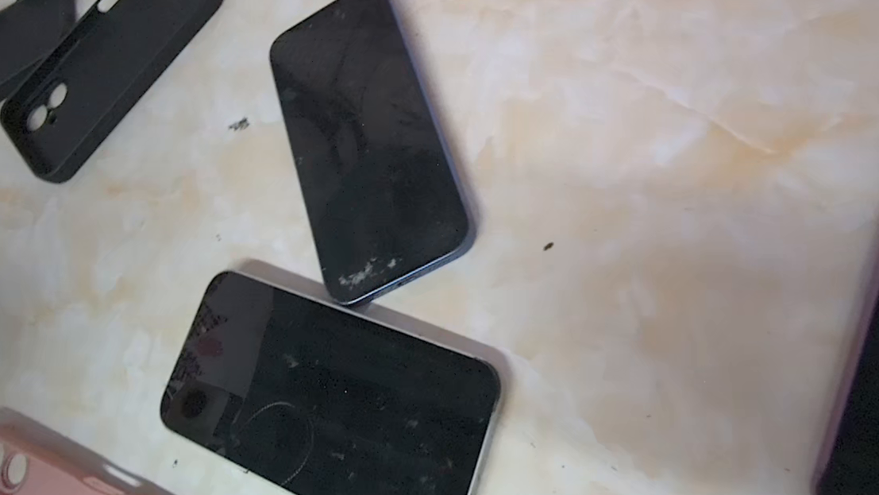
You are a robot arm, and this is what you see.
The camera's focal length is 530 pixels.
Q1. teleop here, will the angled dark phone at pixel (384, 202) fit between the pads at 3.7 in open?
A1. yes

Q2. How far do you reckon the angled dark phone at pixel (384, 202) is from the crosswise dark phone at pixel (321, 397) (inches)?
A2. ~3.2 in

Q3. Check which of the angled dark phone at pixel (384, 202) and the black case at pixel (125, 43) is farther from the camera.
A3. the black case

